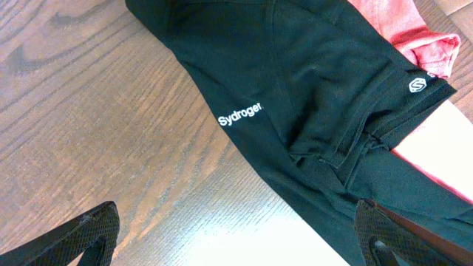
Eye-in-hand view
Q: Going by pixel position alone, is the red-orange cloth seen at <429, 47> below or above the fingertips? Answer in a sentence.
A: In the 2D image, the red-orange cloth seen at <429, 47> is above the fingertips.
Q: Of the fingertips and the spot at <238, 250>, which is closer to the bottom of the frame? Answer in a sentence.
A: The spot at <238, 250> is closer to the bottom edge than the fingertips.
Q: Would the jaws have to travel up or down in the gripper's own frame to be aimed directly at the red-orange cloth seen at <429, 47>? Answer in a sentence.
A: To aim directly at the red-orange cloth seen at <429, 47>, the end effector must shift, in its own frame, up.
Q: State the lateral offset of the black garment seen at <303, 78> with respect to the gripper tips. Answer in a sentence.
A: The left-right offset of the black garment with respect to the end effector is 3.3 inches to the right.
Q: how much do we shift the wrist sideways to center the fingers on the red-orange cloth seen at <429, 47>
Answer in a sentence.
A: With respect to the gripper tips, the lateral displacement of the red-orange cloth seen at <429, 47> is 9.3 inches to the right.
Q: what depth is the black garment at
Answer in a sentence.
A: The distance between the lens and the black garment is 11.7 inches.
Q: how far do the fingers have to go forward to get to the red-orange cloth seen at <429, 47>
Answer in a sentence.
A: The along-axis distance from the fingertips to the red-orange cloth seen at <429, 47> works out to 9.2 inches.
